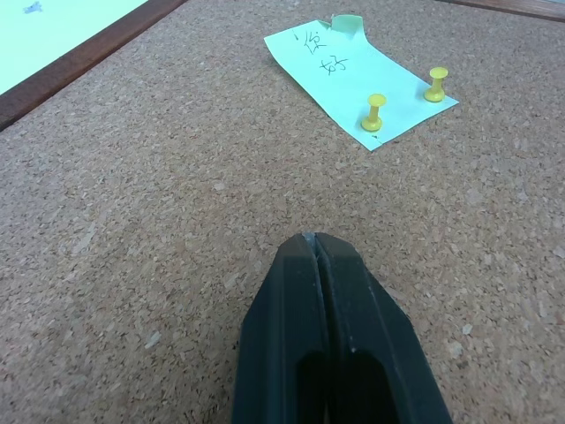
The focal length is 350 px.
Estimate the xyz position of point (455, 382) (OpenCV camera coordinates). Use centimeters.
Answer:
(4.2, 4.1, 8.2)

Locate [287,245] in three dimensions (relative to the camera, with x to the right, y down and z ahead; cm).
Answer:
(0.1, 0.9, 9.5)

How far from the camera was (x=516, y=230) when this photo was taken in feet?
0.351

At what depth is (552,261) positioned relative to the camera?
10.1 centimetres

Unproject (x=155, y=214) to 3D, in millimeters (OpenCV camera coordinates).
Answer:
(-41, 1, 113)

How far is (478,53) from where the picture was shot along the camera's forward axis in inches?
6.55

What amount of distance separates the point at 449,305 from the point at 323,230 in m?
0.041

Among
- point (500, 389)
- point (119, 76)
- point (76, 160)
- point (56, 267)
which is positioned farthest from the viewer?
point (119, 76)

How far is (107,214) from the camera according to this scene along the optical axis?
0.373ft

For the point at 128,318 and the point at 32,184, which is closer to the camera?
the point at 128,318

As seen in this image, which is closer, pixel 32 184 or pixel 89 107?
pixel 32 184

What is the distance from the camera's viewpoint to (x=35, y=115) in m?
0.144

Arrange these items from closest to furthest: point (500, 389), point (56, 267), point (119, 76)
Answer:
1. point (500, 389)
2. point (56, 267)
3. point (119, 76)

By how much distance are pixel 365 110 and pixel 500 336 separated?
0.307 feet

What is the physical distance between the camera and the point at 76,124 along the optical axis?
0.140 m

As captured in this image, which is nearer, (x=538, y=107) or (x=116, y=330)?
(x=116, y=330)

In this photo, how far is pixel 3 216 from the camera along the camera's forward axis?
0.373 feet

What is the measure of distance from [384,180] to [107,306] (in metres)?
0.095

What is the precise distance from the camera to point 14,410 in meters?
0.081

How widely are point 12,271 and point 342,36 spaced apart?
168mm

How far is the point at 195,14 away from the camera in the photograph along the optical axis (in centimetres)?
19.4

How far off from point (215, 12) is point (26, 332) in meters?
0.182

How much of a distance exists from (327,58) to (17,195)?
13.9cm
